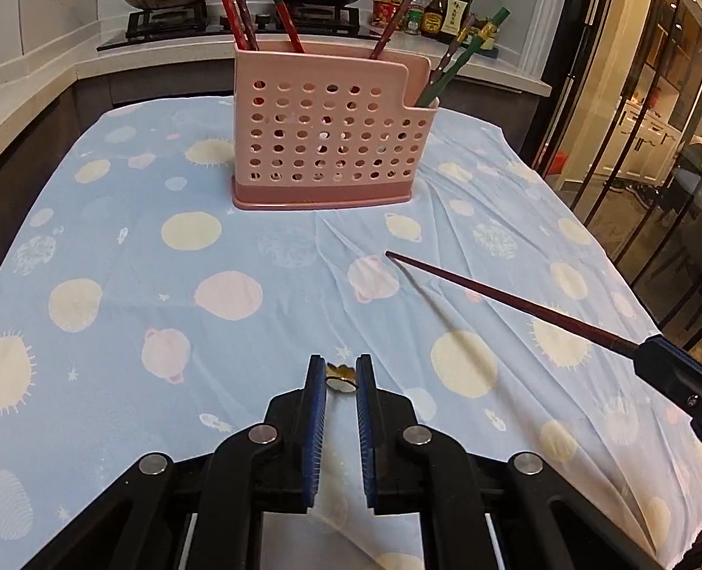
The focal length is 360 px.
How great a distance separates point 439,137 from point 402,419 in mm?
514

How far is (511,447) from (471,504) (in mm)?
182

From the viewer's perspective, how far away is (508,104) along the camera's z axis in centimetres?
94.1

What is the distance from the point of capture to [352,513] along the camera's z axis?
0.545 feet

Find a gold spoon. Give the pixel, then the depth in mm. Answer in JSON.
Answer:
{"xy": [342, 378], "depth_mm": 213}

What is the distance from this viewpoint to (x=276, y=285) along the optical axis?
0.864 ft

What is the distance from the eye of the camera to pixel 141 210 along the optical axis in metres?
0.292

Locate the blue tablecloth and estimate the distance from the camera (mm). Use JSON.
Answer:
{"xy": [116, 265], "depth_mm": 245}

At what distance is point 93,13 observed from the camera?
0.723 m

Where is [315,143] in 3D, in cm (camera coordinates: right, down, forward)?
(-2.9, -12.0, 28.9)

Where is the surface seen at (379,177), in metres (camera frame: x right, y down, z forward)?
(0.028, -0.105, 0.341)

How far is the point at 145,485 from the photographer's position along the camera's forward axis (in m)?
0.059

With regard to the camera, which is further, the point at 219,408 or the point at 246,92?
the point at 246,92

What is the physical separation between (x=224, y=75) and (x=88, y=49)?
42.7 cm

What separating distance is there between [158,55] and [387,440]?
83.0cm

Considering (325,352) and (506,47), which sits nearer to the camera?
(325,352)

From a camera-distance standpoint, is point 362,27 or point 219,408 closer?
point 219,408

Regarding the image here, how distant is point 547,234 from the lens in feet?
1.261

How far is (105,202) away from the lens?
0.291 metres
